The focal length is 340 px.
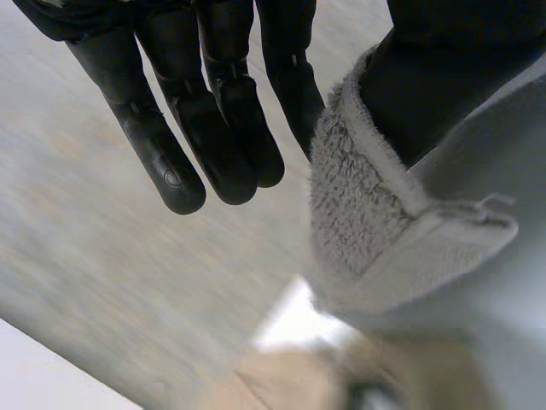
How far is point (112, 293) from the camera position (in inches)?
21.04

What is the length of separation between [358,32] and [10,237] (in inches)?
26.22

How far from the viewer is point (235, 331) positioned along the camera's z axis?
22.27 inches

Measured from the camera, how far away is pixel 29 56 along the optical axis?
1.674ft

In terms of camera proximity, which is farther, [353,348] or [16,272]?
[16,272]

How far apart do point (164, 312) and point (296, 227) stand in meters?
0.260

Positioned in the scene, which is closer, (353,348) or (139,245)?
(353,348)

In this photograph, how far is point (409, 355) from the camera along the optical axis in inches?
7.98

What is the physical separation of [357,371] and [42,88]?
58.6 centimetres

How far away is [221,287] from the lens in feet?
1.841

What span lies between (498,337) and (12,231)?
62.2 centimetres

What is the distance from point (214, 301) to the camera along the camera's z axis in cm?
56.0

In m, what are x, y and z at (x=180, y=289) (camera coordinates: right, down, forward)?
(-0.154, 0.135, 0.551)

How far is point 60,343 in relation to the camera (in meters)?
0.523

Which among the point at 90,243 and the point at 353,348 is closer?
the point at 353,348

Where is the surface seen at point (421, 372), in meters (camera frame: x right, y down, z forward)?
(0.086, 0.096, 0.193)

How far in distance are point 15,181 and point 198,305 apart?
1.120 feet

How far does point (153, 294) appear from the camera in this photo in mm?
545

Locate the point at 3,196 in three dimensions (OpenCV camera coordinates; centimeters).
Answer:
(-41.3, -1.8, 50.8)

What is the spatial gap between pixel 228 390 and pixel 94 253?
0.343 meters

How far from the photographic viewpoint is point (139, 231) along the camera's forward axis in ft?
1.770
